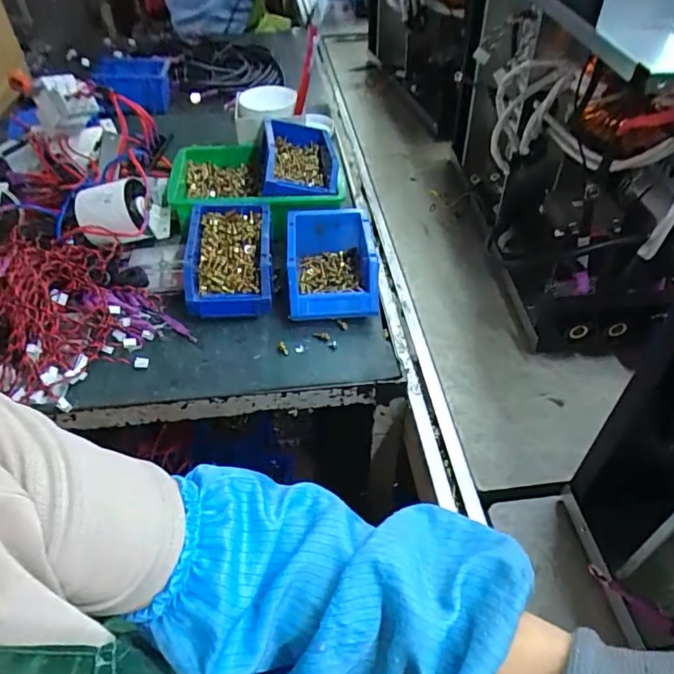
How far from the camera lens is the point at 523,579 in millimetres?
254

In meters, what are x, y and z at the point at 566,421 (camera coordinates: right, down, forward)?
(0.249, 0.091, 0.556)

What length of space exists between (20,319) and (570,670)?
578 millimetres

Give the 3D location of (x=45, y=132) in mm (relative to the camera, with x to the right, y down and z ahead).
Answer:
(-447, -313, 786)

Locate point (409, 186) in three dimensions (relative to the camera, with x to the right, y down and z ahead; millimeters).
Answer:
(133, -278, 946)

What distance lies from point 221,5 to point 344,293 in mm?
947

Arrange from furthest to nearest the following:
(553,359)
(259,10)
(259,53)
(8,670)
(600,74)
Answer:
1. (259,10)
2. (259,53)
3. (553,359)
4. (600,74)
5. (8,670)

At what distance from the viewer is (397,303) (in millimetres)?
698

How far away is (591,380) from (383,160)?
2.040 feet

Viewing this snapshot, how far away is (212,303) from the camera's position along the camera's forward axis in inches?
24.27

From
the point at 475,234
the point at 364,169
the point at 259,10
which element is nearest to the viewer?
the point at 475,234

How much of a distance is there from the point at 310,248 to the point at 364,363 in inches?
8.31

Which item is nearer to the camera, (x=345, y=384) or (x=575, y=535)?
(x=575, y=535)

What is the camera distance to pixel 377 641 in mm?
264

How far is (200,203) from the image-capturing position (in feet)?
2.238

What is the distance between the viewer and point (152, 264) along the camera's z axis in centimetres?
69.1

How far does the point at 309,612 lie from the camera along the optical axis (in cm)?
27.9

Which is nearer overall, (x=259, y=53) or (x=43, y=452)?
(x=43, y=452)

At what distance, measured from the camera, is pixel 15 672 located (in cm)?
17.8

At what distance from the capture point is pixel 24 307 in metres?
0.552

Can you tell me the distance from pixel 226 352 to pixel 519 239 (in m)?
0.426

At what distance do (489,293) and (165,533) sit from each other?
1.870 ft

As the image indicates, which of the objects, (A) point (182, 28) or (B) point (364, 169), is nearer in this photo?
(B) point (364, 169)
